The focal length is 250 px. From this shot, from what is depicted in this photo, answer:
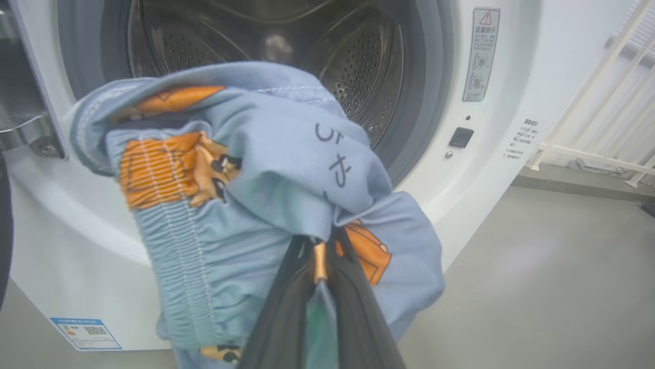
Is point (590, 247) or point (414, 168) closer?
point (414, 168)

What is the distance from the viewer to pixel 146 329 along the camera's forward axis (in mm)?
361

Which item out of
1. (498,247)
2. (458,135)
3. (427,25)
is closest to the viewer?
(427,25)

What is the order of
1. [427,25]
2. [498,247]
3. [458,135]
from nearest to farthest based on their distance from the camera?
1. [427,25]
2. [458,135]
3. [498,247]

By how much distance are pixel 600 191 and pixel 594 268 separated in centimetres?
65.1

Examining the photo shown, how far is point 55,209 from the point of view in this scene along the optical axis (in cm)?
22.5

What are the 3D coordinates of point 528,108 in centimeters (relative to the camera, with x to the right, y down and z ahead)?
(20.4, -7.0, 24.4)

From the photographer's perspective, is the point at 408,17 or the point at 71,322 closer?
the point at 408,17

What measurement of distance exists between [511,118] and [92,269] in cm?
48.8

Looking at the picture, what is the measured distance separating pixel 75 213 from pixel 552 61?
1.574 ft

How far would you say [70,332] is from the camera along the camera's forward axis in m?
0.344

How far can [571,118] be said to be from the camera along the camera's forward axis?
1.098 meters

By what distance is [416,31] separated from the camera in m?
0.208

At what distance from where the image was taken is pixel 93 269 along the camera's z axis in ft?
0.898

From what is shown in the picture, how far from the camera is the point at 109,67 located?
18.7cm

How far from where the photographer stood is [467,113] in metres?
0.256

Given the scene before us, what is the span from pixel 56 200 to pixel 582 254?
55.25 inches

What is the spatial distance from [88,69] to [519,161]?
422 millimetres

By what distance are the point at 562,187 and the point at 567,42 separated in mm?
1408

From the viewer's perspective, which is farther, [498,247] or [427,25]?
[498,247]

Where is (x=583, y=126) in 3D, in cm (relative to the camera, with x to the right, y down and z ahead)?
(122.0, -24.6, 112.2)

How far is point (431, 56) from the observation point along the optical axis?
214 mm

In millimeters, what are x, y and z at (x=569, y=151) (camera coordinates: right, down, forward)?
(1232, -133, 1212)
